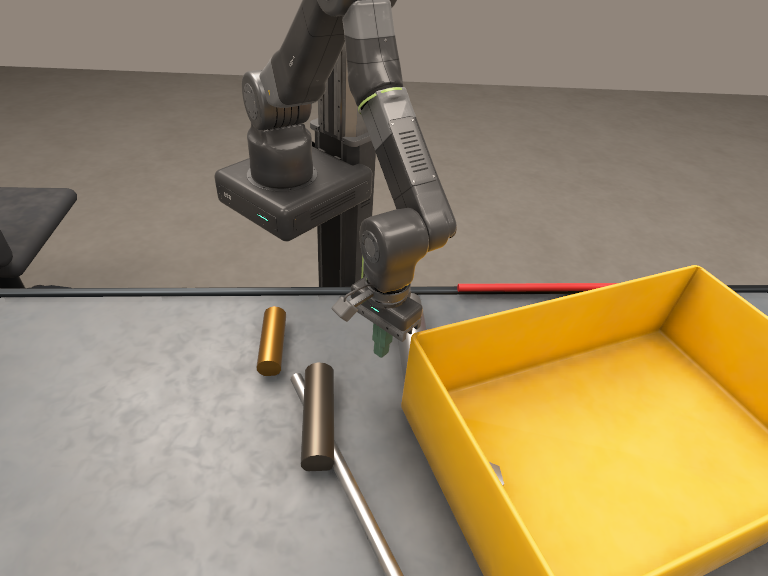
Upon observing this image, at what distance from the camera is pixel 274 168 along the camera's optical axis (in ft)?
3.616

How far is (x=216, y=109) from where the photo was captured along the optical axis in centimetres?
379.3

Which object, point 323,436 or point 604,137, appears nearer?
point 323,436

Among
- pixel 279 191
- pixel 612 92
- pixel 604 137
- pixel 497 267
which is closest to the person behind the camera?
pixel 279 191

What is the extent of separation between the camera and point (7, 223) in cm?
163.6

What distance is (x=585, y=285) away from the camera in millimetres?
1123

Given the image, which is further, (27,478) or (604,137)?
(604,137)

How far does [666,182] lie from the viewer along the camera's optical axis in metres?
3.354

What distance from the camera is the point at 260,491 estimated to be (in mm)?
743

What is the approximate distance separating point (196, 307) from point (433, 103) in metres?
3.616

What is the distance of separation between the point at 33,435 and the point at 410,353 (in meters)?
0.608

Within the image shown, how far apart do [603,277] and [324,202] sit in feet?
6.064

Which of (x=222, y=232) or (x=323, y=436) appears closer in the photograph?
(x=323, y=436)

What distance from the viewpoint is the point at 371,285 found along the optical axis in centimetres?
71.8

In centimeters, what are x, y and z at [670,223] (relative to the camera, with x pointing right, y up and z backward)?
(169.5, 38.2, -295.4)

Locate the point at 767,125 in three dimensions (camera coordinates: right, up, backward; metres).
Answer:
(3.297, 1.397, -4.293)

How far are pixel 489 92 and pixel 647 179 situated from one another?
1716 mm

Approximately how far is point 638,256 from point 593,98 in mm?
2477

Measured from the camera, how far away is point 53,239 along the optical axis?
2459 mm

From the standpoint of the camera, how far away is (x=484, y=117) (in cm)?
401.7

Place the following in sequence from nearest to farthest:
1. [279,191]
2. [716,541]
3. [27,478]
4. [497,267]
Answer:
[716,541] → [27,478] → [279,191] → [497,267]

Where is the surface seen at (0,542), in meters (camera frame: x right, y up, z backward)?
(-0.512, -0.340, -0.667)

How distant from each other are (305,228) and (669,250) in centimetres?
236.2
